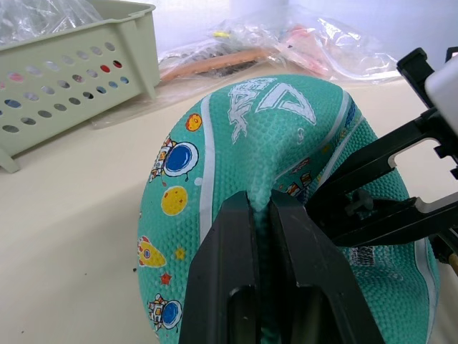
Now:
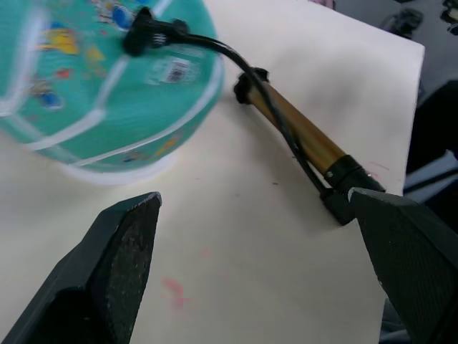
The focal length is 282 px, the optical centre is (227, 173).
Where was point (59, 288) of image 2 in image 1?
on the gripper
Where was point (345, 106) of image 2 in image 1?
out of view
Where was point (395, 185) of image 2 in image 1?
out of view
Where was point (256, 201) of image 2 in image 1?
out of view
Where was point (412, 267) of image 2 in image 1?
on the gripper
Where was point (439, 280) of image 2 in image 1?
on the gripper
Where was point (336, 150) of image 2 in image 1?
out of view
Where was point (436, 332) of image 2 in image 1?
on the gripper
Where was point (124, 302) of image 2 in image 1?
on the gripper
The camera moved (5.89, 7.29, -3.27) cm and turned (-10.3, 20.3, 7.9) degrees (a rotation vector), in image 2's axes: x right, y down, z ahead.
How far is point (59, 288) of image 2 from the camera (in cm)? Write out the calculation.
Match in image 1: it moves with the camera, so can't triangulate
Estimated depth ~ 5.5 cm
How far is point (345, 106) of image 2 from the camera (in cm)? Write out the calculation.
Match in image 1: out of view, so can't triangulate
Estimated depth ~ 35.6 cm
